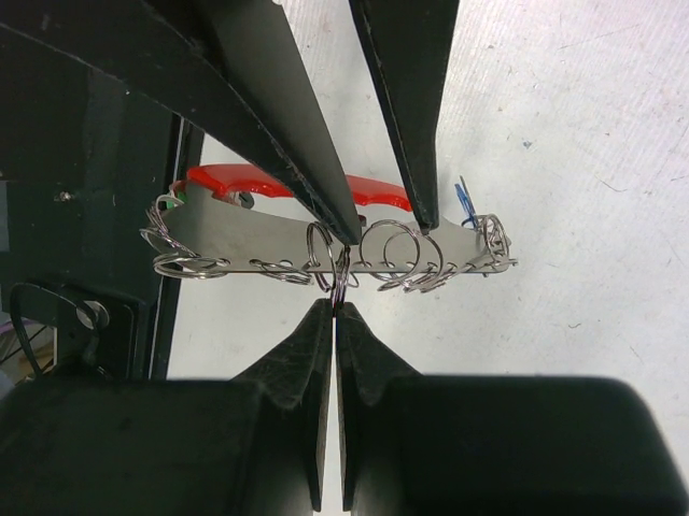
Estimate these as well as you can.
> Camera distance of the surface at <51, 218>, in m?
0.35
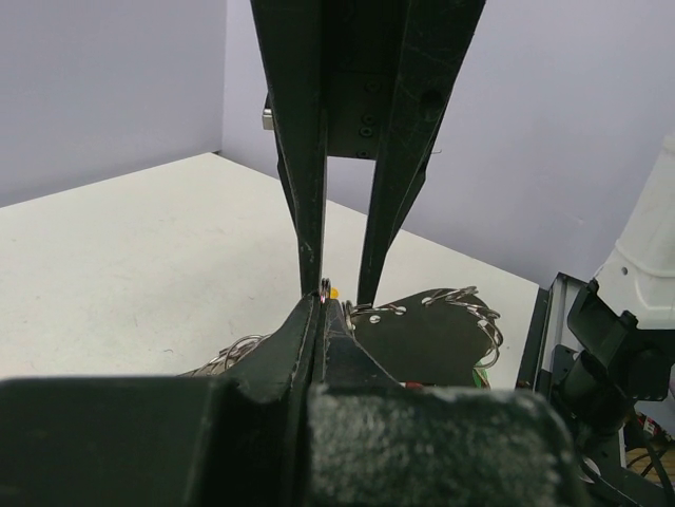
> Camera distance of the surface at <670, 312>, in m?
0.33
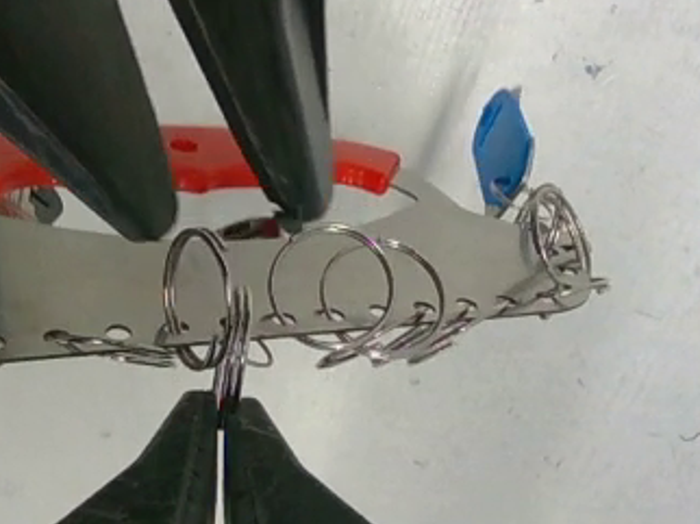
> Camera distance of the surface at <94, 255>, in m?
0.15
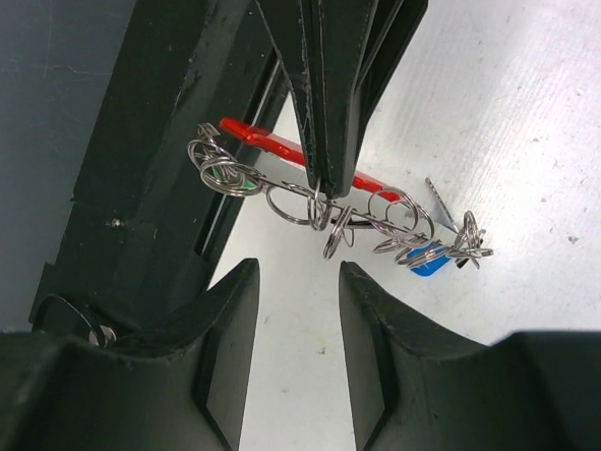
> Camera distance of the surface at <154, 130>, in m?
0.34
